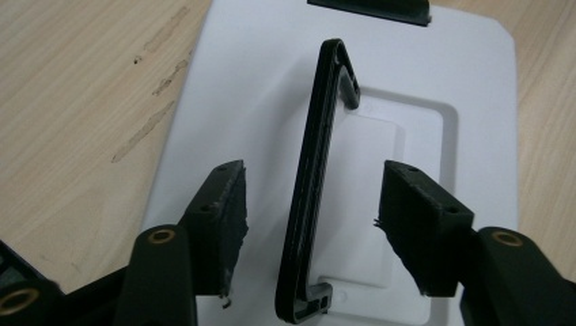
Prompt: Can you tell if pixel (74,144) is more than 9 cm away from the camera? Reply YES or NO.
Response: YES.

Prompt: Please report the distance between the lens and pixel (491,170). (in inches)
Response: The depth is 5.9 in.

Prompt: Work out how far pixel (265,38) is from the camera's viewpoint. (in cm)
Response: 16.0 cm, roughly.

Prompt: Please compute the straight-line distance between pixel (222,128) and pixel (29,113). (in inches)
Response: 4.7 in

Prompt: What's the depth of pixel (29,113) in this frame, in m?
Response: 0.171 m, roughly.

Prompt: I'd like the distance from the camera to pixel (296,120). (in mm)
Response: Somewhere near 151 mm.

